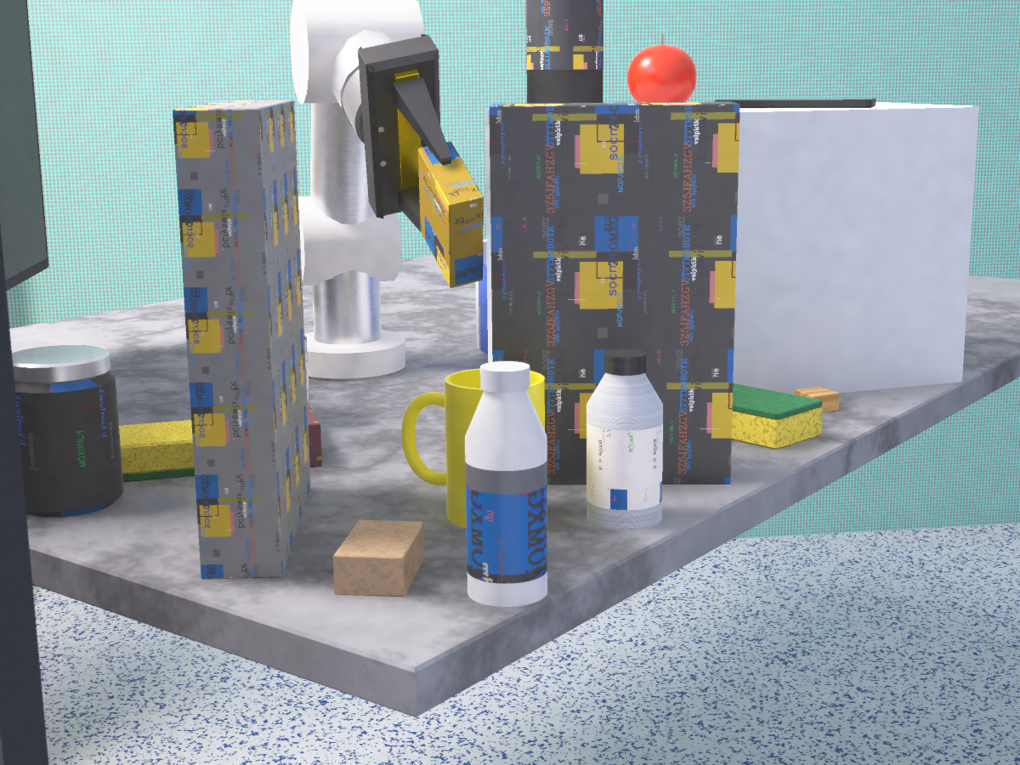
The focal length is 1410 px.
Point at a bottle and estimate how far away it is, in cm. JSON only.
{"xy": [624, 446], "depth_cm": 98.8}
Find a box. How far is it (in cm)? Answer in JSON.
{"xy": [244, 331], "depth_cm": 87.9}
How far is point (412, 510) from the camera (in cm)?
105.1
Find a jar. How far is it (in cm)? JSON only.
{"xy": [67, 429], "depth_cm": 102.6}
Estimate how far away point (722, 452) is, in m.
1.101
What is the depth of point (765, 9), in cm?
338.9
